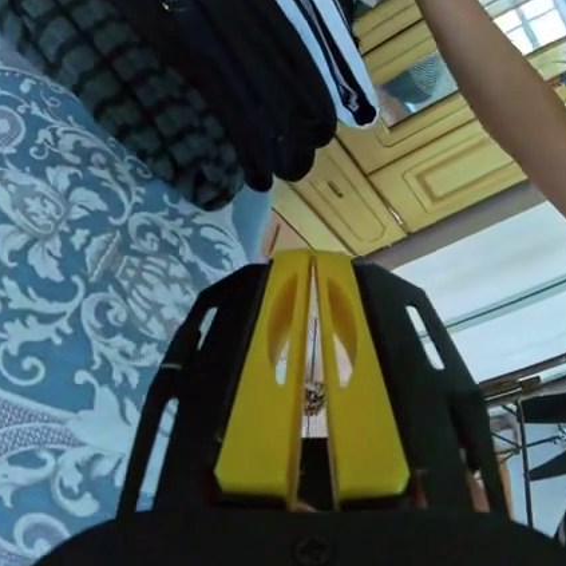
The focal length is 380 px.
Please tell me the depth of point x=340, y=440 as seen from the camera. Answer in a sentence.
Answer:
The distance from the camera to point x=340, y=440 is 0.070 m.
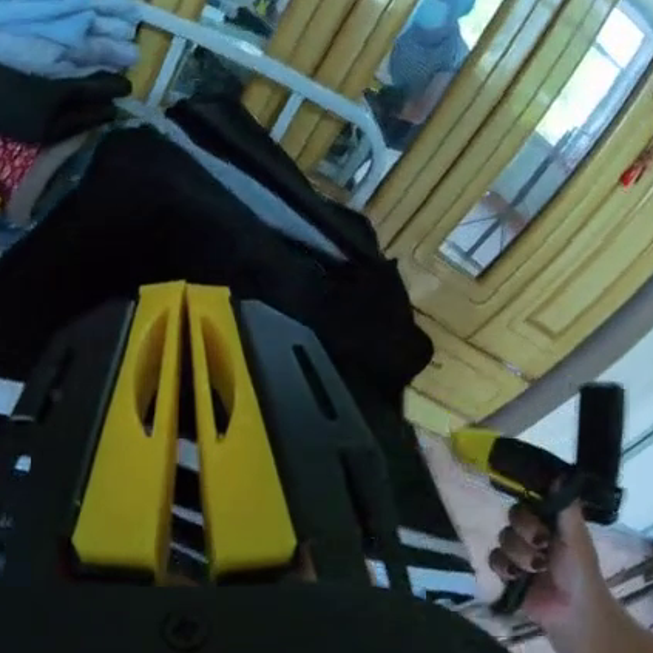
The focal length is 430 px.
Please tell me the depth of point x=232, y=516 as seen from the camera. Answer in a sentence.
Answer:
The distance from the camera to point x=232, y=516 is 0.068 m.
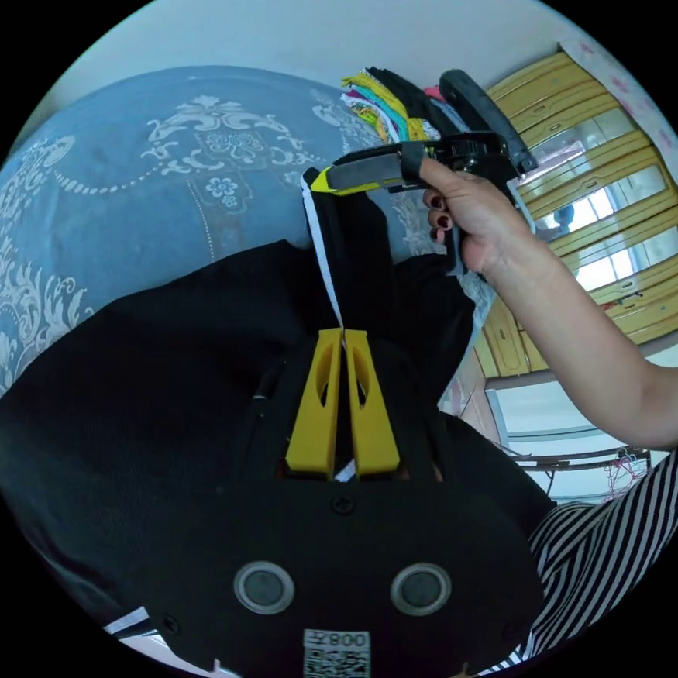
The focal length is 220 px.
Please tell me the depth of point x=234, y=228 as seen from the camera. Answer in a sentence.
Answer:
The distance from the camera to point x=234, y=228 is 0.210 m.
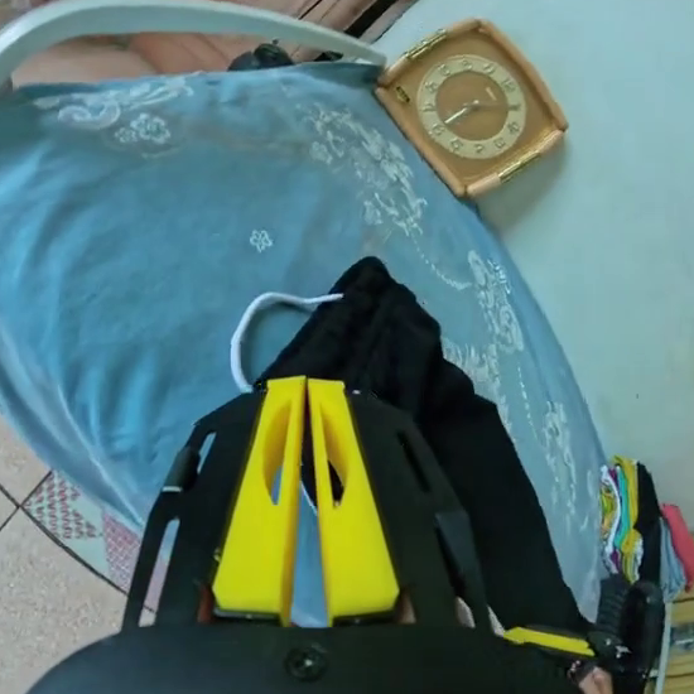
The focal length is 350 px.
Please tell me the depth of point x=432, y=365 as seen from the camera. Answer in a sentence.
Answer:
The distance from the camera to point x=432, y=365 is 0.358 m.
